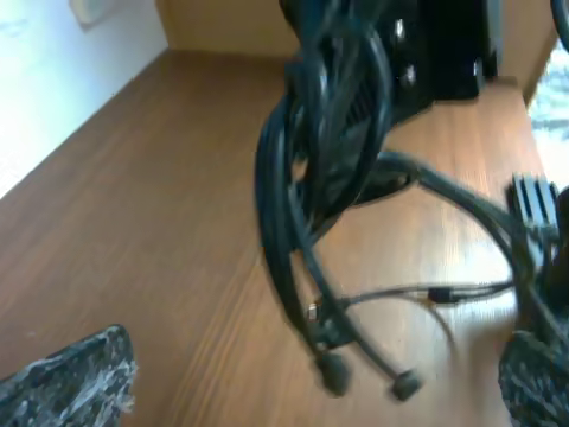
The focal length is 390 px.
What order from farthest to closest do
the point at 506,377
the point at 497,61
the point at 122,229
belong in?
1. the point at 122,229
2. the point at 497,61
3. the point at 506,377

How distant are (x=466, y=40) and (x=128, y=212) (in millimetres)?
513

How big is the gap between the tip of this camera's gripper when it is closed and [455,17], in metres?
0.154

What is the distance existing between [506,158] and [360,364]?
42.5cm

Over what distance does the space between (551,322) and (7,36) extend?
0.796 m

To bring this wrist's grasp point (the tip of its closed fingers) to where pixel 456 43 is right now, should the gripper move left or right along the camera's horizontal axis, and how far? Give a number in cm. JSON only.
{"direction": "right", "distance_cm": 7.0}

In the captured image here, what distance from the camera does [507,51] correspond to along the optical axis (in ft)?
2.375

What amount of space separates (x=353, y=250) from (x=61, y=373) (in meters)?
0.439

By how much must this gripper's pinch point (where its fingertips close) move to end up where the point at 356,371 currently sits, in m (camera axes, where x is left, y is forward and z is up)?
(-0.065, 0.293, -0.128)

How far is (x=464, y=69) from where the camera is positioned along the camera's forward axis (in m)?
0.170

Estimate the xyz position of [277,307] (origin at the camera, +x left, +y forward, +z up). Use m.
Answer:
(0.006, 0.446, -0.108)

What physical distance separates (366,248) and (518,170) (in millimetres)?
297

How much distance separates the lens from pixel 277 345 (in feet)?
1.359

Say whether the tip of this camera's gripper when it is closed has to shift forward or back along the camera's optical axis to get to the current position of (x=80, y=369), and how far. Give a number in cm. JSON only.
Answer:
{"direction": "back", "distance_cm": 1.7}

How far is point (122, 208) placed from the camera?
57.9cm

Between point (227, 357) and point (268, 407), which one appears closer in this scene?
point (268, 407)

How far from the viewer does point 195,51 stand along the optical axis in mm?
930

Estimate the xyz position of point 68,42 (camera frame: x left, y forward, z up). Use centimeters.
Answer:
(36.6, 69.2, 29.2)

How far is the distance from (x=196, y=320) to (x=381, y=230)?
25.8cm

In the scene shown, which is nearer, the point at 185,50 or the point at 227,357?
the point at 227,357

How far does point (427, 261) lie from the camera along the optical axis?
470 millimetres

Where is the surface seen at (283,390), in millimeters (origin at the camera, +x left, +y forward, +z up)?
(0, 382, -176)

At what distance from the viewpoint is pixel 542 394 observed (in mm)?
74

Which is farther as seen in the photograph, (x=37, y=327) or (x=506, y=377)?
(x=37, y=327)

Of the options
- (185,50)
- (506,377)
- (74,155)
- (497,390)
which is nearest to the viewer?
(506,377)

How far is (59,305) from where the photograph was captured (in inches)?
18.68

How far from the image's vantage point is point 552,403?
7.2 centimetres
